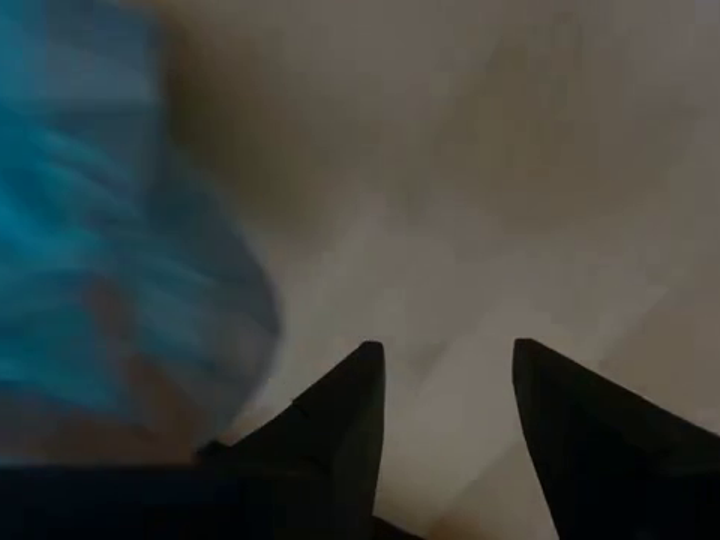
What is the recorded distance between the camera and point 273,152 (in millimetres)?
140

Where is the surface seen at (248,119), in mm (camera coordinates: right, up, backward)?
(-30, 41, -136)

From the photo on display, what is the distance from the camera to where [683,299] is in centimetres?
13.6

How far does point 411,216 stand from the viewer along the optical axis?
0.141 m

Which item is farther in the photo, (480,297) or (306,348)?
(306,348)

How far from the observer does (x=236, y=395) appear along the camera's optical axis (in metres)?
0.186

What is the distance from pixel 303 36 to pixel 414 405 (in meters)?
0.124

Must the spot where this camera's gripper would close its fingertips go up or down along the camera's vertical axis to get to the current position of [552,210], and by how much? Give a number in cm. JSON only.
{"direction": "up", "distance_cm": 3.7}

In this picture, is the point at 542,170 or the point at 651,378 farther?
the point at 651,378

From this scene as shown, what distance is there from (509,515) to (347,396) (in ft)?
0.518

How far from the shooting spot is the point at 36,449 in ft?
0.566

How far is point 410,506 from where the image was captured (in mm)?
201

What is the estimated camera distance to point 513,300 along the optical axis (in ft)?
0.484

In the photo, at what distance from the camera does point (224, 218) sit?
0.499ft

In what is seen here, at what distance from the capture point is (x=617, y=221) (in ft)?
0.425

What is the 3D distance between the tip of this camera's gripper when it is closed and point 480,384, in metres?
0.064

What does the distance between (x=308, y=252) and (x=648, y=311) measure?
0.106 m

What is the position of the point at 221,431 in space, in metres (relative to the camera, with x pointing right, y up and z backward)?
(-0.053, -0.062, -0.192)

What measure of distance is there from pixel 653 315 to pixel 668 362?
0.019 meters

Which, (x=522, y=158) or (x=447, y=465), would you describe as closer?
(x=522, y=158)

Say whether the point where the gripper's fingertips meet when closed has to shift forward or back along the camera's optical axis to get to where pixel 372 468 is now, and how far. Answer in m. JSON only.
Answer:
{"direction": "back", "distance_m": 0.020}

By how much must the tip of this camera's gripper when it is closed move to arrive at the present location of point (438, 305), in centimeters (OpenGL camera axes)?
(0.4, 0.9, -4.5)

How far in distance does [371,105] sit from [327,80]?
0.50 inches

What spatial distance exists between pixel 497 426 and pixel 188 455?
0.383 ft

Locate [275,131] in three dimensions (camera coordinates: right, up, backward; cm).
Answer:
(-2.3, 3.8, -13.6)

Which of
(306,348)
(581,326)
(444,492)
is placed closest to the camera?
(581,326)

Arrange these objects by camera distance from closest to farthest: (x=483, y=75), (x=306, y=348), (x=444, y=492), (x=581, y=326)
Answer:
(x=483, y=75) → (x=581, y=326) → (x=306, y=348) → (x=444, y=492)
